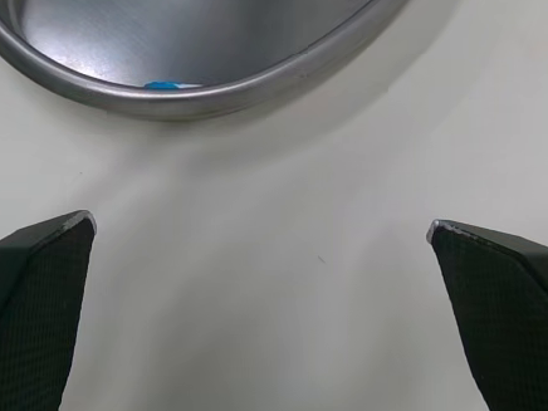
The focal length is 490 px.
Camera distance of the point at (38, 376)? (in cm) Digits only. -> 6.8
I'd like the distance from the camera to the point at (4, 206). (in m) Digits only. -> 0.130
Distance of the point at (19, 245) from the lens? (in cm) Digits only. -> 7.1
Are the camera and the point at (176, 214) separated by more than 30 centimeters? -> no
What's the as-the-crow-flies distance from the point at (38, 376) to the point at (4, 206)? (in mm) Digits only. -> 78
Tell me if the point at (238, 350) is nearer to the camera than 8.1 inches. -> yes
